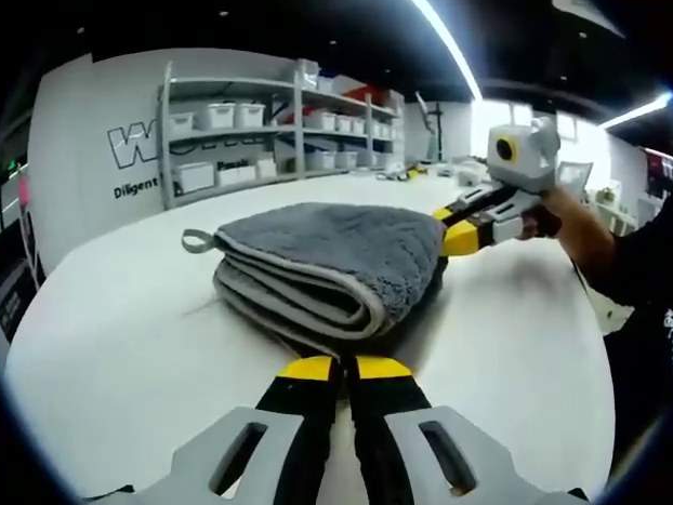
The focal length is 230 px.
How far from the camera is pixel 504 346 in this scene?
12.6 centimetres

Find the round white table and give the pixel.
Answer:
[119,341]

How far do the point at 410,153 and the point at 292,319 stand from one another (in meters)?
6.018

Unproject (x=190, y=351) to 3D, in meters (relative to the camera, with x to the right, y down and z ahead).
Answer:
(-0.110, 0.075, 0.136)

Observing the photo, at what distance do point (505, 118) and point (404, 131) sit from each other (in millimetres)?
2699

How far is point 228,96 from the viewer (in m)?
2.070

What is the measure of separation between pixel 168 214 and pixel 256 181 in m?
1.844

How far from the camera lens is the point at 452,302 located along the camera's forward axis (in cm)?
18.6

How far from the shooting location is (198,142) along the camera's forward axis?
202.6cm

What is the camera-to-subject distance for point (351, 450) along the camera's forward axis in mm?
79

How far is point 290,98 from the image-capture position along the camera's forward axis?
104.53 inches

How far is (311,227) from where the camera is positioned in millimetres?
173

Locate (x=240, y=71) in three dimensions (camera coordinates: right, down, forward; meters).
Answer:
(-1.264, -2.365, 2.111)

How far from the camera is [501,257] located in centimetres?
26.2

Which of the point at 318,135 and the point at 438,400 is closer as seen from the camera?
the point at 438,400

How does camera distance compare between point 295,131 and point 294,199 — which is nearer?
point 294,199

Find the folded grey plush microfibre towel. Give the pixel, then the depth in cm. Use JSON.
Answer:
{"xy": [330, 265], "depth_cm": 11.4}

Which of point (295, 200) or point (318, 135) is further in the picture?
point (318, 135)

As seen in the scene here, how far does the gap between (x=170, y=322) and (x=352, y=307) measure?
173 millimetres
